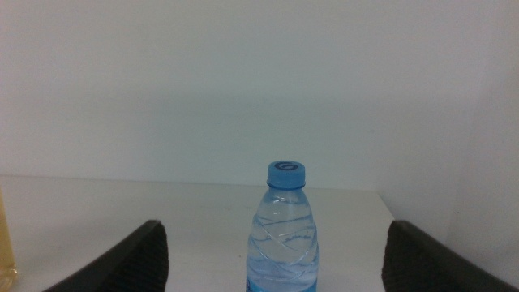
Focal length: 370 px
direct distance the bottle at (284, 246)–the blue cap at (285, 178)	5.6 centimeters
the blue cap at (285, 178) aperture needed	3.0 centimeters
